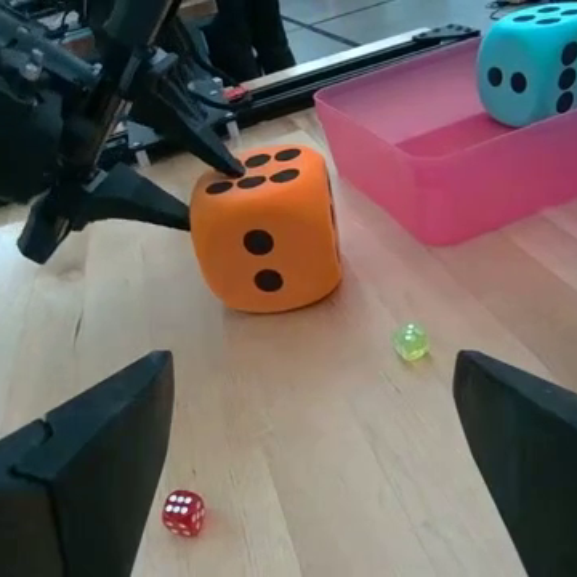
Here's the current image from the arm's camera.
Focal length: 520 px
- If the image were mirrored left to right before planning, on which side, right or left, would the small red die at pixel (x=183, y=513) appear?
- Right.
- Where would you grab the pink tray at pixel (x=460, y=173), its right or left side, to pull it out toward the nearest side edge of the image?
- Right.
